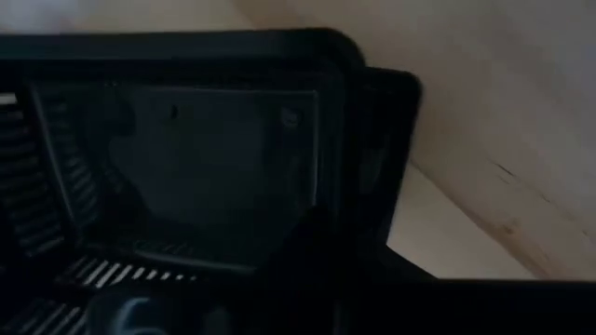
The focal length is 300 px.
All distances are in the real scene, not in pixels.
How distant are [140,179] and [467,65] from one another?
0.243 metres

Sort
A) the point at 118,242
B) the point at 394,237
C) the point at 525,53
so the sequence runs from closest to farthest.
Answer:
the point at 525,53
the point at 394,237
the point at 118,242

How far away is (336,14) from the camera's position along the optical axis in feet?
0.570

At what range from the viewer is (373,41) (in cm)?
16.9

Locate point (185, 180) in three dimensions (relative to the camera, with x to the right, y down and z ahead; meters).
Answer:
(-0.088, 0.008, 0.231)

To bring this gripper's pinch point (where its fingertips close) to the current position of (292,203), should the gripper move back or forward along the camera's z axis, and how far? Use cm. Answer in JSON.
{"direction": "forward", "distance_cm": 9.7}

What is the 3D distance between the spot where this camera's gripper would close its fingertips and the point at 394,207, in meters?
0.101

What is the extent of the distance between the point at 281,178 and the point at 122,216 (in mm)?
153

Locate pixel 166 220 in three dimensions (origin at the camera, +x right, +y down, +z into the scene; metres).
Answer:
(-0.112, 0.042, 0.250)

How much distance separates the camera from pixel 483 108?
0.155m

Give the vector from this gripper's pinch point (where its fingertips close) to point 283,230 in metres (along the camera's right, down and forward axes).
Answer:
(-0.022, 0.024, 0.106)

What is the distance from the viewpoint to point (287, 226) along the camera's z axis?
0.214 m

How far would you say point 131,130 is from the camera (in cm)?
23.3

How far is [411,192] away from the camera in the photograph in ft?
0.621

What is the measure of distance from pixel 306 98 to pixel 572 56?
0.127m

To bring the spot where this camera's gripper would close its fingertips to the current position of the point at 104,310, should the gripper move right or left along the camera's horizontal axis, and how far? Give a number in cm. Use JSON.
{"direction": "left", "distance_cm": 3.2}

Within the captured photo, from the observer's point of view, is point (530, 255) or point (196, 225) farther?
point (196, 225)

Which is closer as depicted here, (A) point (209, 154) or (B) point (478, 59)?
(B) point (478, 59)

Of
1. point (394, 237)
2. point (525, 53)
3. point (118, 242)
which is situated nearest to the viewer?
point (525, 53)

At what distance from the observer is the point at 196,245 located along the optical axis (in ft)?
0.792

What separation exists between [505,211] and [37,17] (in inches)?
17.82

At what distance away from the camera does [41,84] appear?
0.240 meters

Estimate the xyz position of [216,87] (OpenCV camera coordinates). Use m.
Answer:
(-0.056, -0.055, 0.200)

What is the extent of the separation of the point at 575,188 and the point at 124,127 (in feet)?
0.955

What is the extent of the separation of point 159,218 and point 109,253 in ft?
0.166

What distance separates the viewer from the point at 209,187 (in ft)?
0.740

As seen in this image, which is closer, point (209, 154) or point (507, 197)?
point (507, 197)
